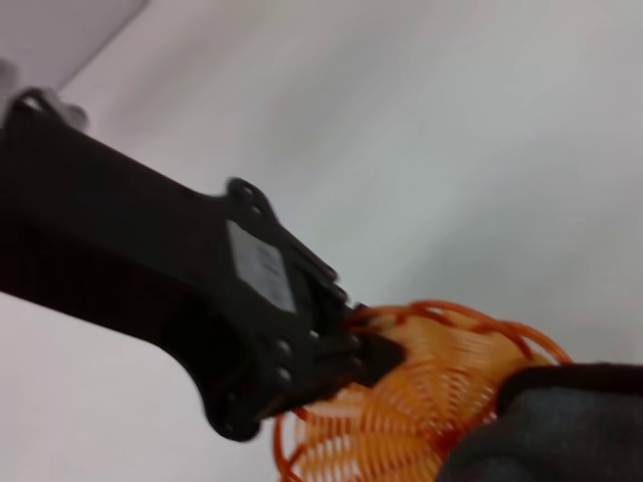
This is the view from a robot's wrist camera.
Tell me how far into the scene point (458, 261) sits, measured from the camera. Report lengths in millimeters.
331 mm
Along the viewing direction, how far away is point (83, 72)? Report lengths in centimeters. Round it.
56 cm
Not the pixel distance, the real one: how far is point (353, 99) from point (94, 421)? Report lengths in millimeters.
264 mm
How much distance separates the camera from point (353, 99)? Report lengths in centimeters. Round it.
40 cm
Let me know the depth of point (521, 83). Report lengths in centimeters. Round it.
36 cm
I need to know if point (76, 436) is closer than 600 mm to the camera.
yep
